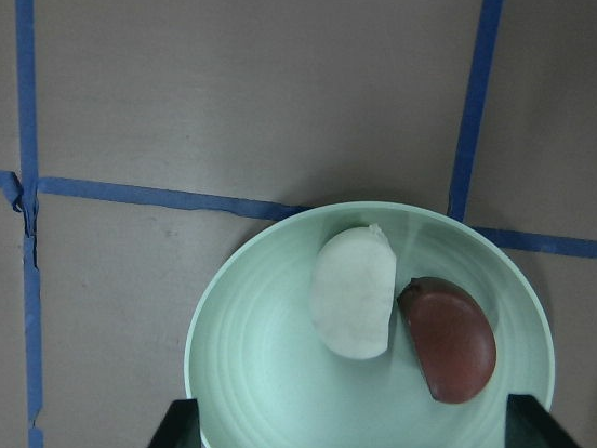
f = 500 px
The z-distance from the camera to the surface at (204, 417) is 28.4 cm.
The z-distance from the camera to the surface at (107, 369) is 31.1 cm.
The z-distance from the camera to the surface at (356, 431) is 30.1 cm.
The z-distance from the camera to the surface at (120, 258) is 29.3 cm.
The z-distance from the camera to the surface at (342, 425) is 30.1 cm.
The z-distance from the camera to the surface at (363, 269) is 24.7 cm.
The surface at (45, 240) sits 29.4 cm from the camera.
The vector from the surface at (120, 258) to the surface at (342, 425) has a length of 16.5 cm.
